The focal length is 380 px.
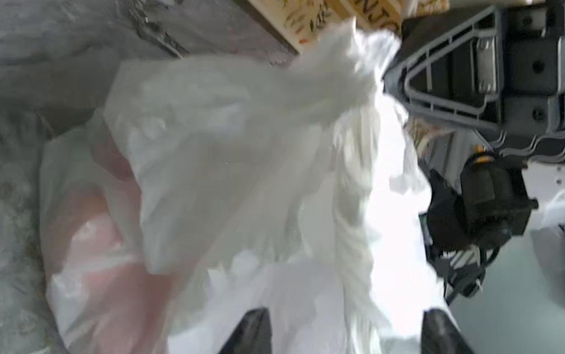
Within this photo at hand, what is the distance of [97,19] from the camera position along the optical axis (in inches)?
15.26

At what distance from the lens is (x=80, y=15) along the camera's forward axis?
38.1 centimetres

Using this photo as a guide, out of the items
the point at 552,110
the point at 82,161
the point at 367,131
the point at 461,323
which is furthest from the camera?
the point at 461,323

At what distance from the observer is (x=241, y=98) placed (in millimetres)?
174

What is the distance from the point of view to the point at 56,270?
26.3cm

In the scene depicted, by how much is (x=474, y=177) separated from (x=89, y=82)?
41.2 centimetres

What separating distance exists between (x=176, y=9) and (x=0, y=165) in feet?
0.741

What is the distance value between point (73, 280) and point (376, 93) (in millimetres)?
220

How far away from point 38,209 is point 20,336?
0.252 feet

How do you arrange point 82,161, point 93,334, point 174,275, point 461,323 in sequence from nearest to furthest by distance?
point 174,275 → point 93,334 → point 82,161 → point 461,323

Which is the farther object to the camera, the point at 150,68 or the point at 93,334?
the point at 93,334

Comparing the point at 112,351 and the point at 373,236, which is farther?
the point at 112,351

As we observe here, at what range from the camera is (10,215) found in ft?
1.005

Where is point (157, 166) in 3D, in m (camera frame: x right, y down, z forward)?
(-0.061, -0.007, 0.207)

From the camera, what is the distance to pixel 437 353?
0.086 meters

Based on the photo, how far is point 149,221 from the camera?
0.219 meters

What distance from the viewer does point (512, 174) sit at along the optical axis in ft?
1.332

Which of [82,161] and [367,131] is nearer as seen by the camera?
[367,131]

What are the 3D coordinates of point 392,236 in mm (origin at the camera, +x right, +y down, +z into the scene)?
(38, 18, 127)

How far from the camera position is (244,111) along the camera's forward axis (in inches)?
6.89

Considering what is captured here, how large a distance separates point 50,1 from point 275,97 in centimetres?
31.6

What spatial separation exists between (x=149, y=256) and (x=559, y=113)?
23.2cm

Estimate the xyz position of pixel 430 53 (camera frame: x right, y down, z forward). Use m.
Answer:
(0.075, -0.059, 0.176)
